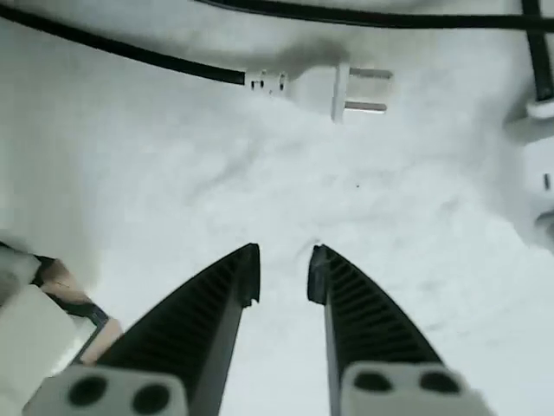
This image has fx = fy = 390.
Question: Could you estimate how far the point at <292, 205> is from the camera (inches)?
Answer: 7.3

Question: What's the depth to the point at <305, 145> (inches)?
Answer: 6.7

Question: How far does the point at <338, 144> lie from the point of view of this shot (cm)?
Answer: 16.7

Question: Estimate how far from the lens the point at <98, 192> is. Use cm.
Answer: 19.7

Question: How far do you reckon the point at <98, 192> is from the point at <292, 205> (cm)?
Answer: 9.7

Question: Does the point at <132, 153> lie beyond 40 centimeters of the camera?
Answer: nope

